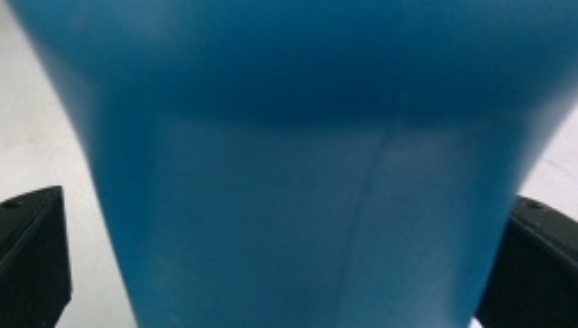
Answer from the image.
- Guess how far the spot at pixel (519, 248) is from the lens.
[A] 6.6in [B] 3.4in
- [B]
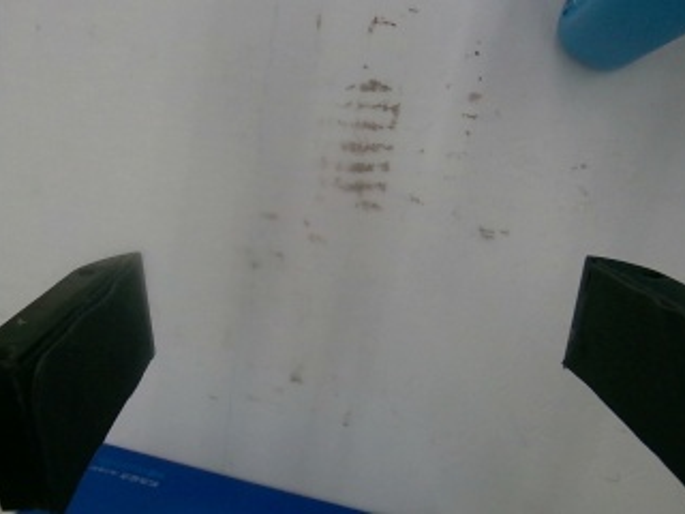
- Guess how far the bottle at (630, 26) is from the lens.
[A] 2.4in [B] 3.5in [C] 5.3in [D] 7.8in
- [D]
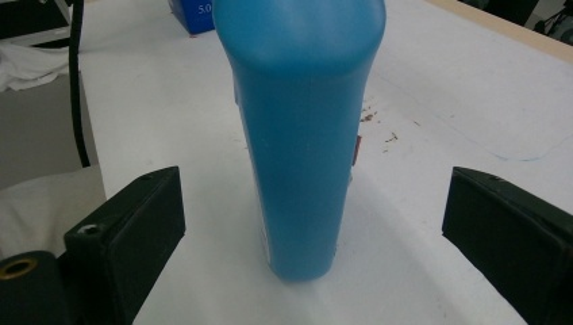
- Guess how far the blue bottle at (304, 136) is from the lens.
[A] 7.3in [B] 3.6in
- [B]
